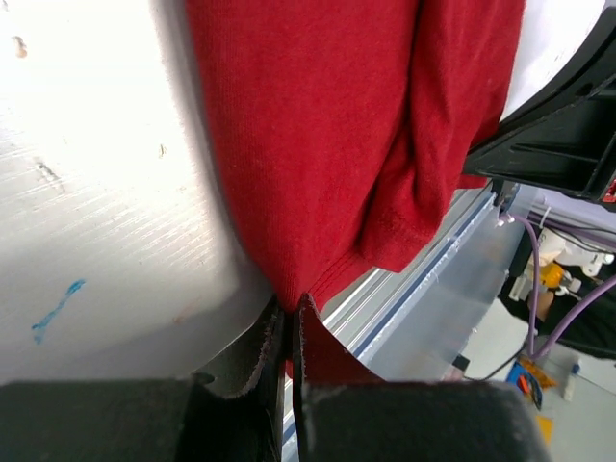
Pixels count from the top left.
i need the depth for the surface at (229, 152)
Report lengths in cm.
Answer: Approx. 9.7 cm
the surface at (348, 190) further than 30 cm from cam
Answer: No
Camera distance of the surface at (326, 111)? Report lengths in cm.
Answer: Approx. 12.2 cm
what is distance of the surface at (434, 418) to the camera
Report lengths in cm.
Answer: Approx. 3.2 cm
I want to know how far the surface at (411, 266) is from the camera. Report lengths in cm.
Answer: Approx. 27.6 cm
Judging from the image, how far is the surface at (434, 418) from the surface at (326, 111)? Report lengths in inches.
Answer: Approx. 4.2 in
